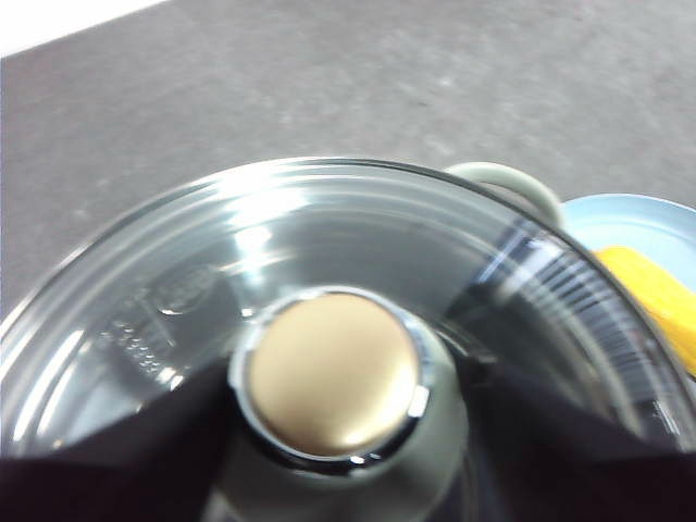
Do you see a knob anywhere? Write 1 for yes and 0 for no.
1
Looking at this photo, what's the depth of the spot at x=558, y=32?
~0.507 m
